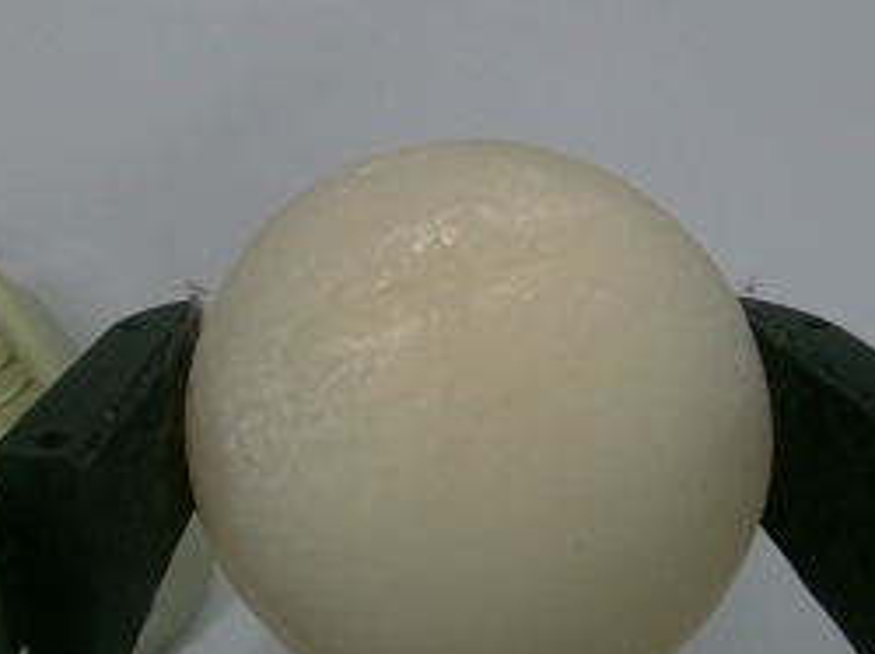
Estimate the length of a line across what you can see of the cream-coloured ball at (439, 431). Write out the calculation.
Real span ≈ 6.1 cm
Endpoints: (190, 431), (768, 431)
Span in the image = 768 − 190 = 578 px
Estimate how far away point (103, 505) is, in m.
0.068
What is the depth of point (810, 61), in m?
0.255
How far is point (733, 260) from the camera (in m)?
0.225
